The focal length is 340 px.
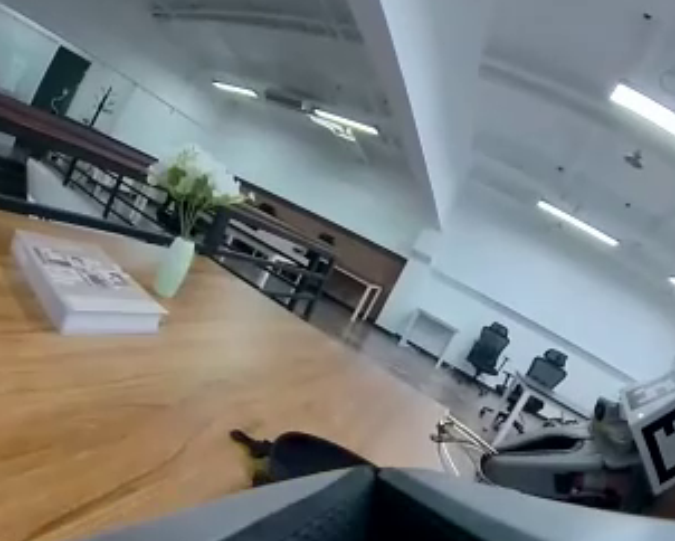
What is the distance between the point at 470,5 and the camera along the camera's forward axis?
7.136 feet

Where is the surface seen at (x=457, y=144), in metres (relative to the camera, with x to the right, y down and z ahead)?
(1.410, -1.551, 3.827)

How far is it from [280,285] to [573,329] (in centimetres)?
446.0

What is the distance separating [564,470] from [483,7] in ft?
10.998

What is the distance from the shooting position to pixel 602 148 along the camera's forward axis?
2.980 meters

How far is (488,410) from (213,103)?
23.635ft

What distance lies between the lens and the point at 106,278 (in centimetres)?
51.5

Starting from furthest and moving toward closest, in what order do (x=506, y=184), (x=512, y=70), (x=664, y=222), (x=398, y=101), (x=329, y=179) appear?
(x=329, y=179), (x=506, y=184), (x=664, y=222), (x=512, y=70), (x=398, y=101)

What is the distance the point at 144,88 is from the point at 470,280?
21.336 feet

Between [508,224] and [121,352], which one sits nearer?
[121,352]

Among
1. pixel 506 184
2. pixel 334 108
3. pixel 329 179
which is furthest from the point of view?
pixel 329 179

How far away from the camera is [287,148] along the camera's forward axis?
6.243 metres

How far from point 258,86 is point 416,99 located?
4601mm

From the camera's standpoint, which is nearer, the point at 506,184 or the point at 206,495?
the point at 206,495

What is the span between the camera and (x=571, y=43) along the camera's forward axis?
216.5 centimetres

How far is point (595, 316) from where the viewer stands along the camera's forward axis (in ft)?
14.233

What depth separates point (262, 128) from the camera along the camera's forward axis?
6.304 m

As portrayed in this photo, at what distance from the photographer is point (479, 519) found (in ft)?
0.208

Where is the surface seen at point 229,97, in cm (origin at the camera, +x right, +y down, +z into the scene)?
(-218.9, -348.1, 638.9)

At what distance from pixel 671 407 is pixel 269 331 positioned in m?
0.761

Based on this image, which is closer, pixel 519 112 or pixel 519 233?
pixel 519 112

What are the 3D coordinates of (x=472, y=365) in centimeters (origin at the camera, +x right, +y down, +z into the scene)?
(210.6, 147.1, 484.7)

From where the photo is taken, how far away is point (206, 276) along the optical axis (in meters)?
0.997
